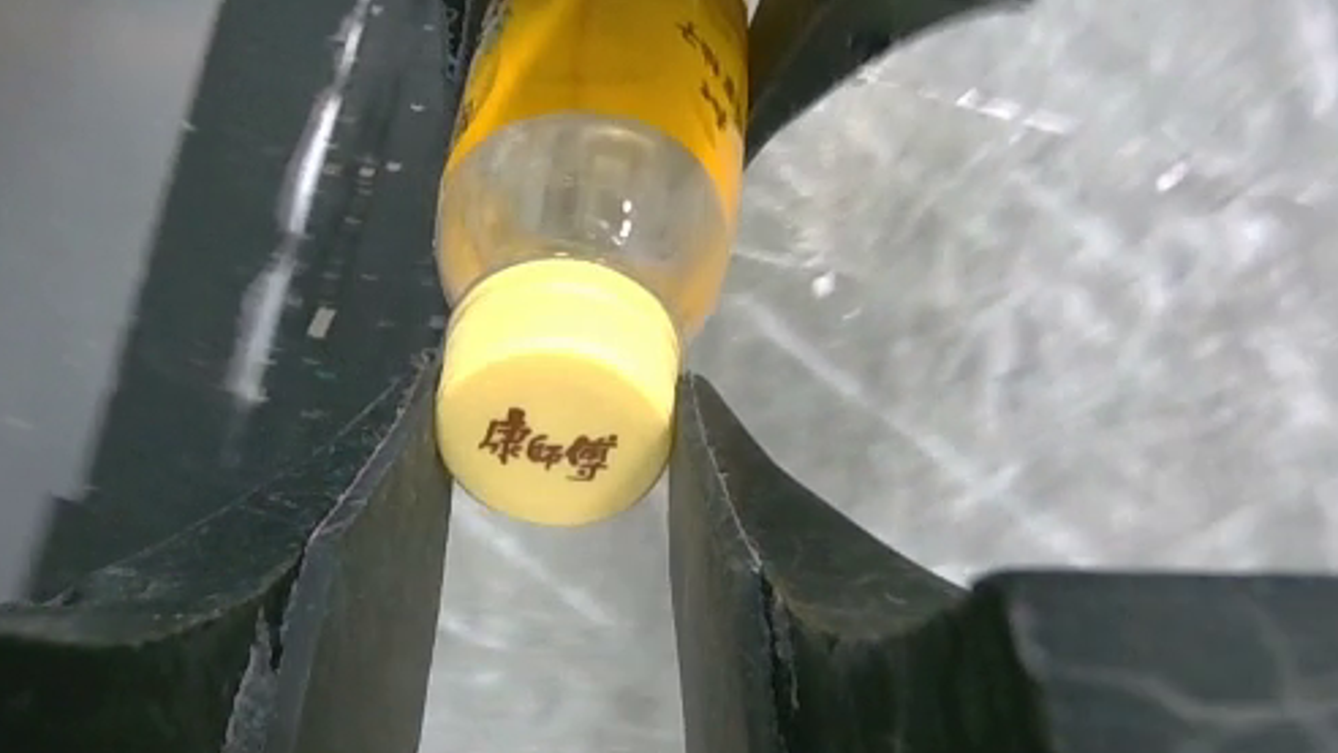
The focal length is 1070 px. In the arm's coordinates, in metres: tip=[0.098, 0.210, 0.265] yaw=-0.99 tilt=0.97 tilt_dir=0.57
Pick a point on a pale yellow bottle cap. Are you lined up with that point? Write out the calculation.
Pale yellow bottle cap: pixel (556, 392)
Spot straight below the gripper: (555, 399)
Error right in the image: about 0.001 m
Error up in the image: about 0.001 m
Image right, in the arm's axes = (cos(yaw), sin(yaw)) = (cos(-0.99), sin(-0.99)) = (0.549, -0.836)
Image up, in the arm's axes = (-sin(yaw), cos(yaw)) = (0.836, 0.549)
Move = error right * image right + error up * image up = 0.001 * (0.549, -0.836) + 0.001 * (0.836, 0.549) = (0.001, 0.000) m
Target = tip + move = (0.098, 0.210) + (0.001, 0.000) = (0.099, 0.210) m
Length of the move = sqrt(0.001^2 + 0.000^2) = 0.001 m
Lined up (within 0.02 m)? 0.001 < 0.02, so yes
